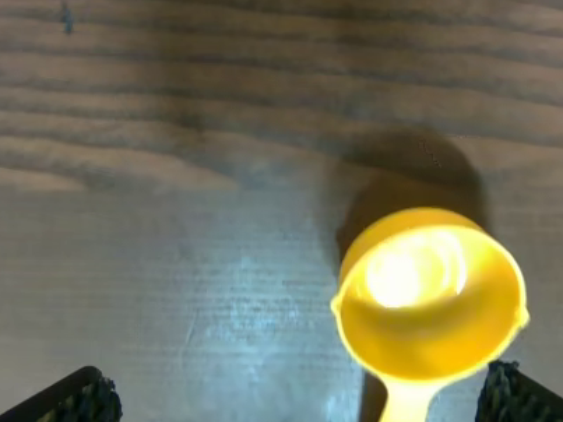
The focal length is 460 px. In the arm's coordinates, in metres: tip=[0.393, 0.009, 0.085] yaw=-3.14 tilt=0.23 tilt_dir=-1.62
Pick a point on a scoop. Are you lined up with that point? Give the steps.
Scoop: pixel (429, 303)
Going straight down, the gripper lands at: (295, 265)
Gap right in the picture ≈ 0.055 m
Gap up in the picture ≈ -0.015 m
Picture right, in the arm's axes = (cos(yaw), sin(yaw)) = (cos(-3.14), sin(-3.14)) = (-1.000, -0.002)
Picture up, in the arm's axes = (-sin(yaw), cos(yaw)) = (0.002, -1.000)
Move = gap right × picture right + gap up × picture up = 0.055 × (-1.000, -0.002) + (-0.015) × (0.002, -1.000) = (-0.055, 0.015) m
Goal = tip + move = (0.393, 0.009) + (-0.055, 0.015) = (0.338, 0.024) m
Length of the move = √((-0.055)² + 0.015²) = 0.057 m
Lined up (within 0.02 m)? 0.057 ≥ 0.02, so no
